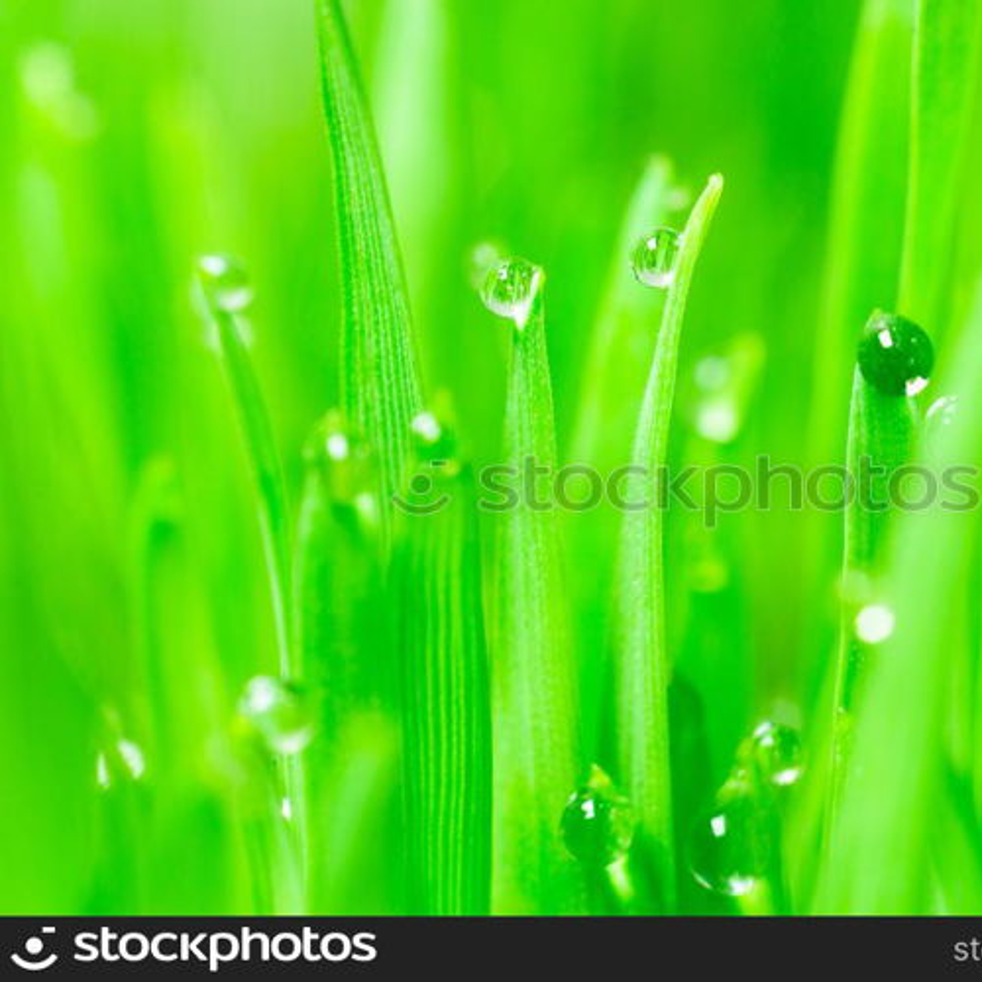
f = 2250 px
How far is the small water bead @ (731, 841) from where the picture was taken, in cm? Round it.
6 centimetres or so.
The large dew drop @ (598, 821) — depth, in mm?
55 millimetres, roughly.
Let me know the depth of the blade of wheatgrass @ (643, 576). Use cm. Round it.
Roughly 5 centimetres from the viewpoint.
